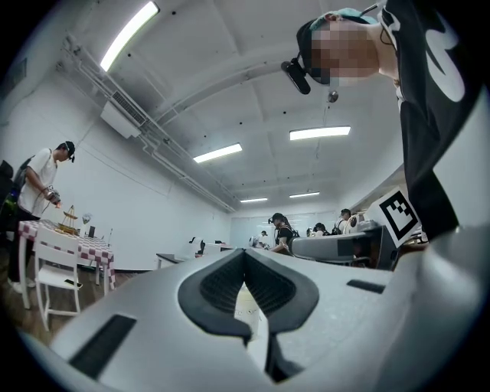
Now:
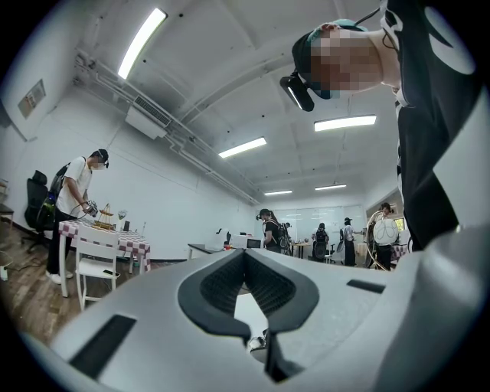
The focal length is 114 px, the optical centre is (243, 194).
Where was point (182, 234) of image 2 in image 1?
[151, 244]
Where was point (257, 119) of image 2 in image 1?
[235, 125]
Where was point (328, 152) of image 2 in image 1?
[302, 161]
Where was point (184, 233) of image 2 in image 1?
[154, 243]
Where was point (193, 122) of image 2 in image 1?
[169, 124]
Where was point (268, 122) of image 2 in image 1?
[245, 129]
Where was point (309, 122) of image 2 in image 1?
[285, 131]
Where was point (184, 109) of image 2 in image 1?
[162, 110]
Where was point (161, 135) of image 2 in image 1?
[134, 134]
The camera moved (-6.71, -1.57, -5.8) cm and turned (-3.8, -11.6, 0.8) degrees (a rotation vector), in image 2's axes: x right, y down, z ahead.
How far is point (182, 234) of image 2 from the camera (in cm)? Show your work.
Match in image 1: (151, 244)
Lens distortion: too large to triangulate
Depth ≈ 287.8 cm
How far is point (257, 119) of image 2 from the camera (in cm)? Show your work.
Match in image 1: (235, 125)
Lens distortion: too large to triangulate
Depth ≈ 250.7 cm
